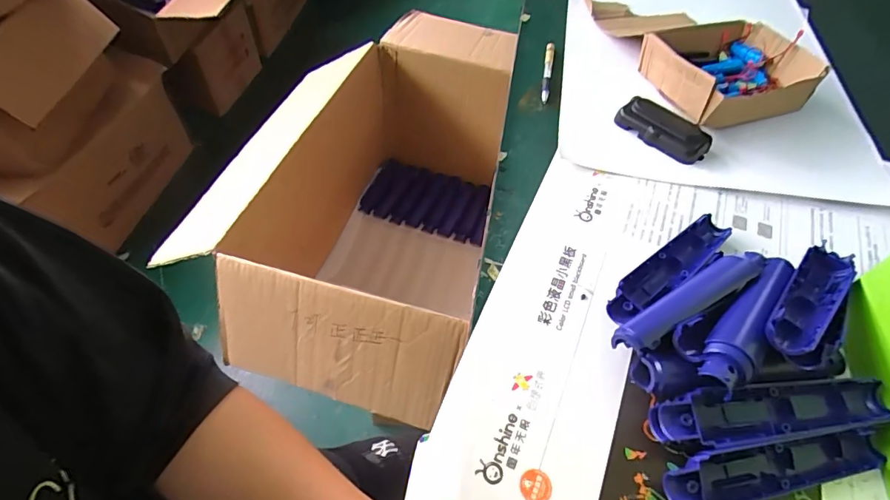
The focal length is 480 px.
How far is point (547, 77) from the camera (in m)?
0.628
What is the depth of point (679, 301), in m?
0.387
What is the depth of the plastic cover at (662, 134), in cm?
56.5
